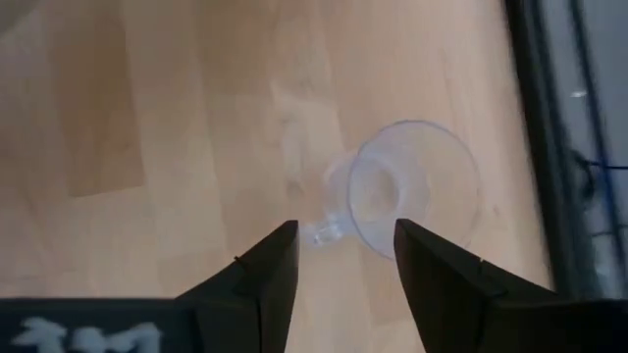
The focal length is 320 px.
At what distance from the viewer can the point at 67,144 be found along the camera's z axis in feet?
0.694

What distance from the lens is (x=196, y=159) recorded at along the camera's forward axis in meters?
0.225

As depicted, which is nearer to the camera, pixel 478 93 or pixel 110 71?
pixel 110 71

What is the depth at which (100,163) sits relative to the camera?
21.4 centimetres

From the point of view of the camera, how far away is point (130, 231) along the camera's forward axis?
21.5 centimetres

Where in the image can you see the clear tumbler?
(412, 191)

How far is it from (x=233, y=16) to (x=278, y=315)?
0.228 m

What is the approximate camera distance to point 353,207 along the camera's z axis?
24.2 centimetres

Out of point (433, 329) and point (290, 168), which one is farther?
point (290, 168)

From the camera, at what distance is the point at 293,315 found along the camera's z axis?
0.230m

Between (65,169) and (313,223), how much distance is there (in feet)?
0.566

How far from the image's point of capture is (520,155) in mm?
267

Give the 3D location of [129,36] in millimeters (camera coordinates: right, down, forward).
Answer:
(-131, -100, 222)

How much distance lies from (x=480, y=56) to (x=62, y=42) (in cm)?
31.6

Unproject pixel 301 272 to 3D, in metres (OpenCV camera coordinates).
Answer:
(-0.010, 0.069, 0.232)

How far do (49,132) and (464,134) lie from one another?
305 mm

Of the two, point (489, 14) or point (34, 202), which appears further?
point (489, 14)

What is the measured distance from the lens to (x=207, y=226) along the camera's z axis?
223mm
